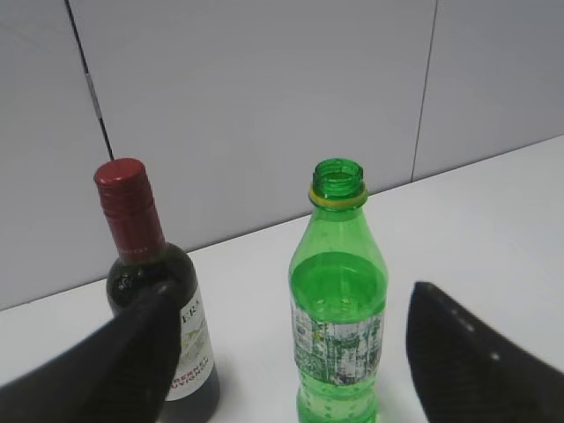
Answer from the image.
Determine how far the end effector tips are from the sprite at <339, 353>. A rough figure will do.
My estimate: 17 centimetres.
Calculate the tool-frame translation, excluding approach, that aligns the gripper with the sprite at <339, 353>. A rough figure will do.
You'd move 3 centimetres right and 11 centimetres down.
